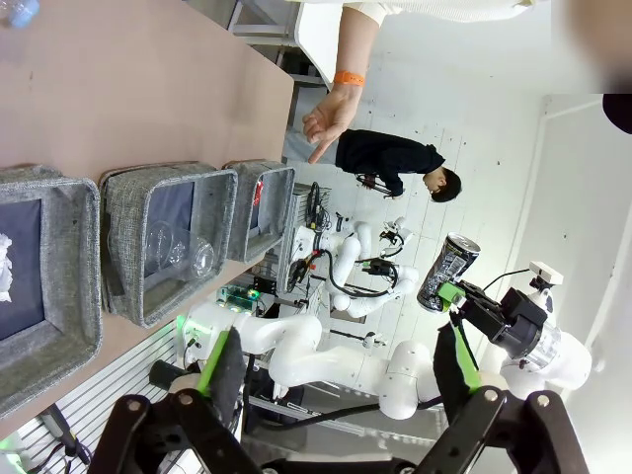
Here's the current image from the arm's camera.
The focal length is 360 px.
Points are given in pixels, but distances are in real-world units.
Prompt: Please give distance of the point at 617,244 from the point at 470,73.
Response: around 2.18m

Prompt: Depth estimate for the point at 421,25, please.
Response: around 2.26m

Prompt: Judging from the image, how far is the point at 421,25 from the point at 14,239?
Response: around 2.76m

